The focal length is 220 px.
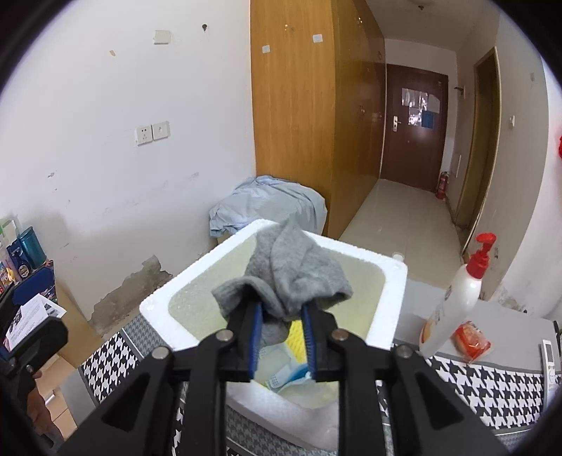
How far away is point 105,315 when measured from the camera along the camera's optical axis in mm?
787

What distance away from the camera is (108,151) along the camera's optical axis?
637mm

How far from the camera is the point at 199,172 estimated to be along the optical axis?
1127 millimetres

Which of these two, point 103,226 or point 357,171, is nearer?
point 103,226

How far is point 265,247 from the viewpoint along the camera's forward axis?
12.4 centimetres

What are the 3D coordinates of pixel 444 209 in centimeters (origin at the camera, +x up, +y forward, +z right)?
(40.8, 236.6, 229.1)

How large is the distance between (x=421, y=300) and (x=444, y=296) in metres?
0.122

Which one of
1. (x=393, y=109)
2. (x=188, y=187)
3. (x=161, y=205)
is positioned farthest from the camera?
(x=393, y=109)

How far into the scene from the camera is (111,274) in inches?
31.55

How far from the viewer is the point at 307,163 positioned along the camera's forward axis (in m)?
1.313

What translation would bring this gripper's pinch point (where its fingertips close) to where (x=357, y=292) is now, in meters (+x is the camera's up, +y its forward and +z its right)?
(-0.019, 0.079, 0.078)

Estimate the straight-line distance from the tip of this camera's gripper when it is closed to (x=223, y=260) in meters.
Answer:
0.095

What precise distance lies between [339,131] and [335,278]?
1.294m

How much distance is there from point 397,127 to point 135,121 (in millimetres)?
3489

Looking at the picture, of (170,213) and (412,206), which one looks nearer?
(170,213)

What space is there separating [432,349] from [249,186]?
141.4 cm

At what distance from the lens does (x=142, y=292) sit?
3.236ft

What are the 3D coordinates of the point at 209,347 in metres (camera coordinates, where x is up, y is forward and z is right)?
(-0.039, 0.068, -0.026)

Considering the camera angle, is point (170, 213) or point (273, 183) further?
point (273, 183)

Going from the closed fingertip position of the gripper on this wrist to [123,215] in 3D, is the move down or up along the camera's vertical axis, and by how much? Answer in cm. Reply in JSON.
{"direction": "up", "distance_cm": 14.4}

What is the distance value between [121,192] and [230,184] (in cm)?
74.3

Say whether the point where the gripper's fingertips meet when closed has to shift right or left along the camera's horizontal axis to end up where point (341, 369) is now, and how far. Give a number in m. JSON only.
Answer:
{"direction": "right", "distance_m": 0.019}

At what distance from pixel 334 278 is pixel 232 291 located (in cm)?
5.7

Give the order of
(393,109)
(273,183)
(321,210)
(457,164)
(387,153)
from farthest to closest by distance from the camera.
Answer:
(387,153), (393,109), (457,164), (273,183), (321,210)

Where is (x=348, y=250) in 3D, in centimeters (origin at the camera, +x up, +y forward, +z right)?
(-1.2, 20.5, 6.6)

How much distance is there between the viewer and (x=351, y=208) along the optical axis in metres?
1.969

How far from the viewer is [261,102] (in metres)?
1.239
